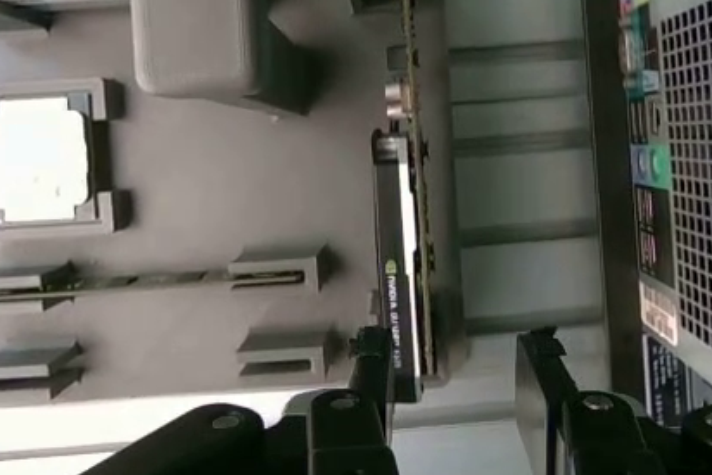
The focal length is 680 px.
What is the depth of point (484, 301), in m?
0.30
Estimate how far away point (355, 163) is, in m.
0.30
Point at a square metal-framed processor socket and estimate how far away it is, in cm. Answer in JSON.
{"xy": [45, 173], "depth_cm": 28.1}
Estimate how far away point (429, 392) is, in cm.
30.4
